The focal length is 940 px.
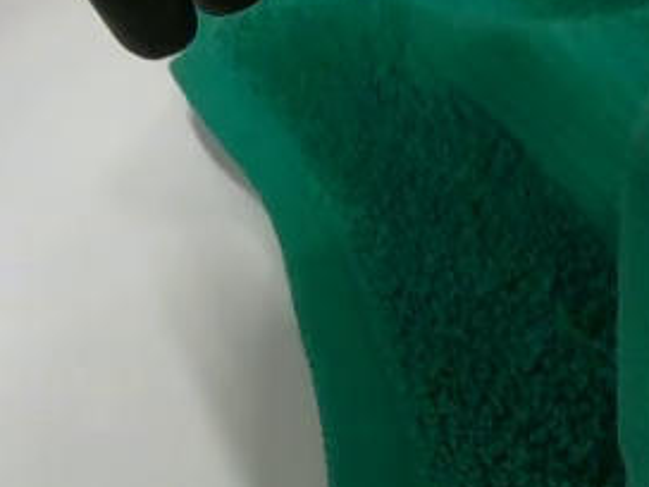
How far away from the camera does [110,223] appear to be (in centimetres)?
31.1

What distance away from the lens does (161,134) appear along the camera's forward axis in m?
0.337

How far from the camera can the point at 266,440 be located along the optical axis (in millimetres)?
214

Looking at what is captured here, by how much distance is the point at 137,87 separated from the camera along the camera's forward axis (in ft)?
1.221

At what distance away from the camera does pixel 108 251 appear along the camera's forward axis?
0.985 ft

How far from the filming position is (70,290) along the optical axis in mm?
296

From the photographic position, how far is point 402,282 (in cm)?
20.7

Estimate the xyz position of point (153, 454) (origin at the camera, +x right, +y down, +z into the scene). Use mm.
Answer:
(-39, 49, 229)

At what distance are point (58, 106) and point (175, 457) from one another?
0.210 m

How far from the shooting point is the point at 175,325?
258mm

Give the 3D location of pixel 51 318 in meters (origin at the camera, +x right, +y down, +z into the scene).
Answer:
(-0.079, 0.022, 0.290)

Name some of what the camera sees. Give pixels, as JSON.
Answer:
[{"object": "towel", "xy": [502, 299]}]
